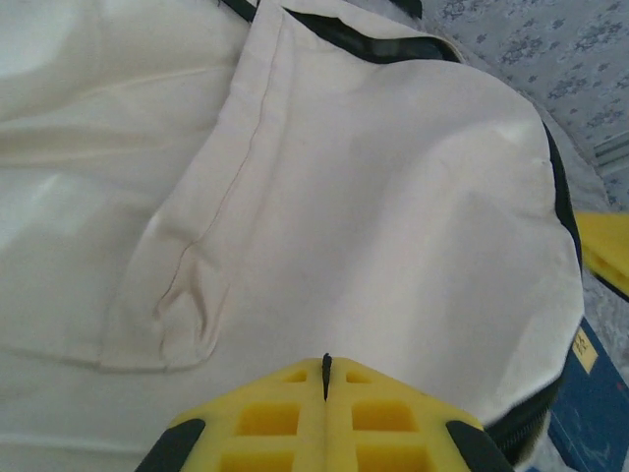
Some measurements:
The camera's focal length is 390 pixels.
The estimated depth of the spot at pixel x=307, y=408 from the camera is 2.7 inches.
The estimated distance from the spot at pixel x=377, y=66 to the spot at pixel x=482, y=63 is 10.1 inches.
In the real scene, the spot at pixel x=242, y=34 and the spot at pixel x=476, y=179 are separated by 7.0 inches, point to point.
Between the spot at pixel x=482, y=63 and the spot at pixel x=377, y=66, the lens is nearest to the spot at pixel x=377, y=66.
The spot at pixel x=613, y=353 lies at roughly 17.5 inches from the camera.
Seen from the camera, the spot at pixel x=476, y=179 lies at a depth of 9.3 inches.
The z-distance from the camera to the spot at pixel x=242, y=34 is 9.9 inches.
